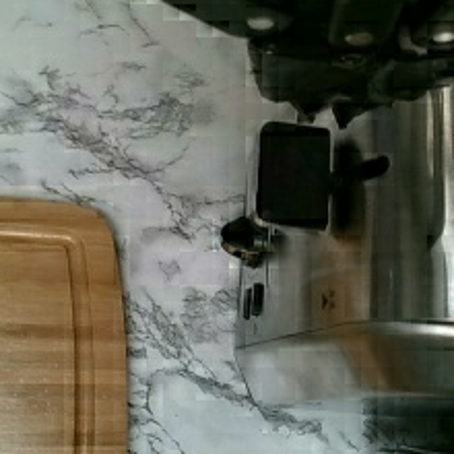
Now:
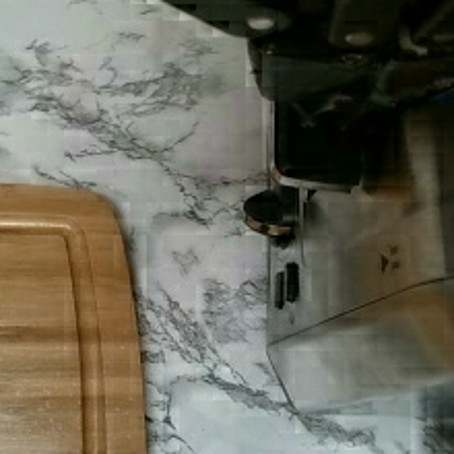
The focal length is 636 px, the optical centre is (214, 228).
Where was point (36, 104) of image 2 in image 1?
[45, 125]
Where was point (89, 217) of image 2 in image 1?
[89, 231]
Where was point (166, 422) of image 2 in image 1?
[145, 407]
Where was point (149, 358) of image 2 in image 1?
[133, 353]
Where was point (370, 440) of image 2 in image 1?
[317, 429]
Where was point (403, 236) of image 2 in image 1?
[340, 284]
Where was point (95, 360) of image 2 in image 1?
[88, 354]
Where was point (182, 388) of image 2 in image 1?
[160, 380]
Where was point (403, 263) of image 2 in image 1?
[338, 304]
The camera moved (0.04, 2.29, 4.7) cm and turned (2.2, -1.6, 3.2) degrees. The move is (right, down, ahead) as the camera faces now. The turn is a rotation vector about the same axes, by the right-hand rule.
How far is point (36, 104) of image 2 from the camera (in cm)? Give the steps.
Same point in image 1: (45, 125)
Lens distortion: small
Without the rotation = (45, 125) rotated by (-2.2, 1.6, -3.2) degrees = (60, 160)
Disparity in y = 160 - 104 = 56 px
Pixels from centre = 160 - 228 = -68 px
Depth = (focal length * move down - pixels from centre * move ahead) / disparity = (636 * 2.29 - (-68) * 4.7) / 56 = (1456.44 - (-319.6)) / 56 = 1776.04 / 56 = 31.7 cm
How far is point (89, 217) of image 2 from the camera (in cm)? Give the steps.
Same point in image 1: (89, 231)
Lens distortion: small
Without the rotation = (89, 231) rotated by (-2.2, 1.6, -3.2) degrees = (108, 262)
Disparity in y = 262 - 217 = 45 px
Pixels from centre = 262 - 228 = 34 px
Depth = (focal length * move down - pixels from centre * move ahead) / disparity = (636 * 2.29 - 34 * 4.7) / 45 = (1456.44 - 159.8) / 45 = 1296.64 / 45 = 28.8 cm
